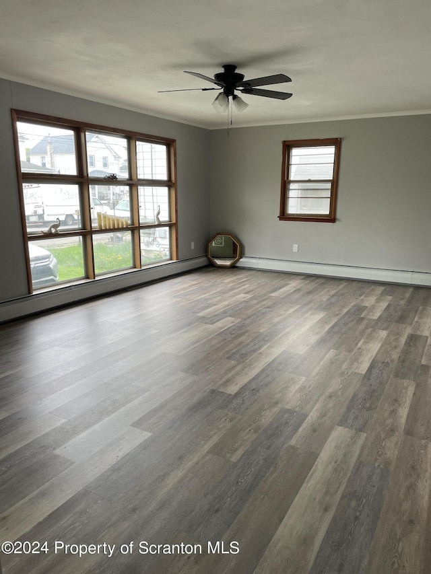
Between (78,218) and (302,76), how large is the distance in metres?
3.19

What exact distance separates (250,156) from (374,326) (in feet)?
13.7

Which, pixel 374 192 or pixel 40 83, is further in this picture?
pixel 374 192

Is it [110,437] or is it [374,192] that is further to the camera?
[374,192]

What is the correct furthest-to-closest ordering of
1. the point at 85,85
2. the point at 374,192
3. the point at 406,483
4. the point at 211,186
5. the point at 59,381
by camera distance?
the point at 211,186, the point at 374,192, the point at 85,85, the point at 59,381, the point at 406,483

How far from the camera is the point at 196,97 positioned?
5.07m

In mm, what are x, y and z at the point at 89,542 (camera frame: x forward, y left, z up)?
(1694, 522, -1063)

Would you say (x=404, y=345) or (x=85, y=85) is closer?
(x=404, y=345)

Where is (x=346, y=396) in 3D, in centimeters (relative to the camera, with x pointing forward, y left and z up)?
(292, -94, -78)

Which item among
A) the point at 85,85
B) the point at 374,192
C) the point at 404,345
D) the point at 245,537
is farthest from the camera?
the point at 374,192

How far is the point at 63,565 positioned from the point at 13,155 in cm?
403

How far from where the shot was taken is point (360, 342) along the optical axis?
3.92 m

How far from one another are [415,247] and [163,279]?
4.00 metres

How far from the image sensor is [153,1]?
97.3 inches

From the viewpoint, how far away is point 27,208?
4.72m

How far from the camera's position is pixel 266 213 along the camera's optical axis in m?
7.38

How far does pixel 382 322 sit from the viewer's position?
179 inches

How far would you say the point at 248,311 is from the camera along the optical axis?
4973 mm

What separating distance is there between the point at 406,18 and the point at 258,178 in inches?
183

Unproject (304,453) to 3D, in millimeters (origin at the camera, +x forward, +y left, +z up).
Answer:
(2283, -499, -931)

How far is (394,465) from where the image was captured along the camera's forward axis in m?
2.18

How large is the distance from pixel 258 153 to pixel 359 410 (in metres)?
5.53

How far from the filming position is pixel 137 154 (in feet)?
20.2
